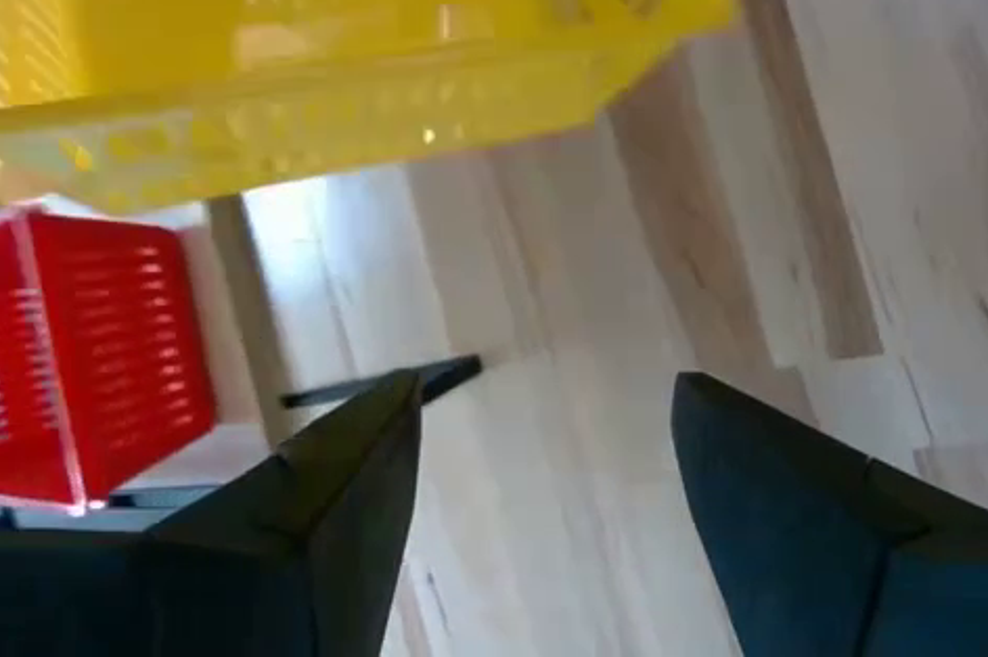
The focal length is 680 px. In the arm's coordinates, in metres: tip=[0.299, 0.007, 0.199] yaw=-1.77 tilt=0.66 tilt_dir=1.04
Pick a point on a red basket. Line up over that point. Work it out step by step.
Red basket: pixel (55, 312)
Spot straight below the gripper: (832, 271)
Error right in the picture ≈ -0.210 m
Error up in the picture ≈ -0.009 m
Picture right, in the arm's axes = (cos(yaw), sin(yaw)) = (cos(-1.77), sin(-1.77)) = (-0.198, -0.980)
Picture up, in the arm's axes = (-sin(yaw), cos(yaw)) = (0.980, -0.198)
Move = error right × picture right + error up × picture up = -0.210 × (-0.198, -0.980) + (-0.009) × (0.980, -0.198) = (0.033, 0.208) m
Target = tip + move = (0.299, 0.007) + (0.033, 0.208) = (0.332, 0.215) m
Length of the move = √(0.033² + 0.208²) = 0.211 m
Lined up already (within 0.02 m)? 0.211 ≥ 0.02, so no
